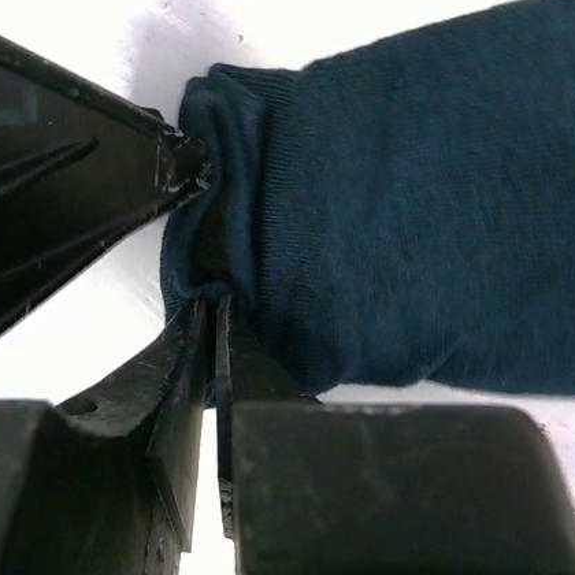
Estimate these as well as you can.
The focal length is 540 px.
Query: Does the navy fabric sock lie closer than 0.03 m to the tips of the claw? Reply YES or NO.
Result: NO
